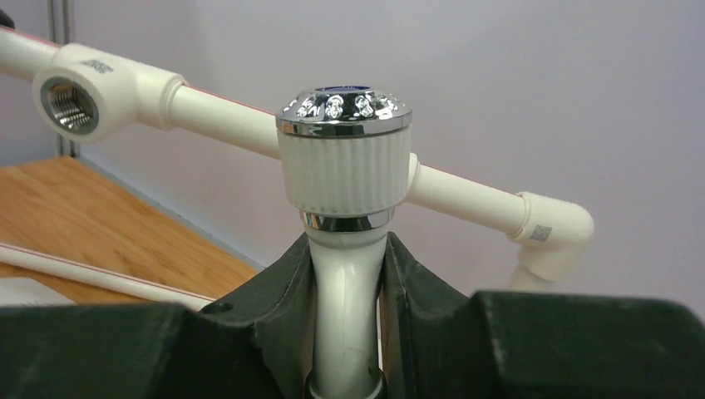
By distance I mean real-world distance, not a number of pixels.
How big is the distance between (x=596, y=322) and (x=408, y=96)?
0.487m

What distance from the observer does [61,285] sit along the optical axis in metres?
0.512

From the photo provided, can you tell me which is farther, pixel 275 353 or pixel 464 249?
pixel 464 249

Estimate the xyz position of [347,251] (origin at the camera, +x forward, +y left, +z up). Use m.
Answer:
(0.109, 0.000, -0.016)

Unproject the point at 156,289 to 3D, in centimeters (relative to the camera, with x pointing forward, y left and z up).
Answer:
(53.5, 29.1, -13.9)

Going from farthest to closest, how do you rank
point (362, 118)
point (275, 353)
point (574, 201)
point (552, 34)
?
point (574, 201) > point (552, 34) > point (362, 118) > point (275, 353)

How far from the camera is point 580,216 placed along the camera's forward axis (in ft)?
0.715

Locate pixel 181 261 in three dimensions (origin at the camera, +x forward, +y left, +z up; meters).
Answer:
(0.624, 0.294, -0.113)

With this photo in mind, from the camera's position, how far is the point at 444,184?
8.38 inches

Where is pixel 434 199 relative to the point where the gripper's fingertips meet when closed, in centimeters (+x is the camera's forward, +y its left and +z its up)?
(6.5, -5.7, 1.7)

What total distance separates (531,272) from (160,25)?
0.693 metres

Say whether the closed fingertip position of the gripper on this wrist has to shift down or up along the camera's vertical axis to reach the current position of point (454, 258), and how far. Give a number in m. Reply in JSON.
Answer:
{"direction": "down", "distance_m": 0.073}

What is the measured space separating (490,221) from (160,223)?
66.0 centimetres

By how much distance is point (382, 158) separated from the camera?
0.314ft

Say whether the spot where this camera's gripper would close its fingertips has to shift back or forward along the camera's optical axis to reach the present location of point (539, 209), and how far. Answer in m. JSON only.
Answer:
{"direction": "forward", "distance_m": 0.067}

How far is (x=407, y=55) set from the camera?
476 mm

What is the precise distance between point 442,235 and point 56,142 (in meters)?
0.870

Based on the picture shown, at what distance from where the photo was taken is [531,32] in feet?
1.355

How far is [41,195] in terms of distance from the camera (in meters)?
0.661

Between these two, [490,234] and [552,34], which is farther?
[490,234]

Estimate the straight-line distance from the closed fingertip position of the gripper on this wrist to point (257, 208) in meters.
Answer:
0.536

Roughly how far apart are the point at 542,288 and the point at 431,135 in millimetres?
295

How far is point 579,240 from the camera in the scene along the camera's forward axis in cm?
21.9

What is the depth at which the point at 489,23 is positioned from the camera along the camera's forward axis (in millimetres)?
428

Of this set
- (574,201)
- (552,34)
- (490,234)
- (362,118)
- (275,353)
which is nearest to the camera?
(275,353)

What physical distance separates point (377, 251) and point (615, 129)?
16.93 inches
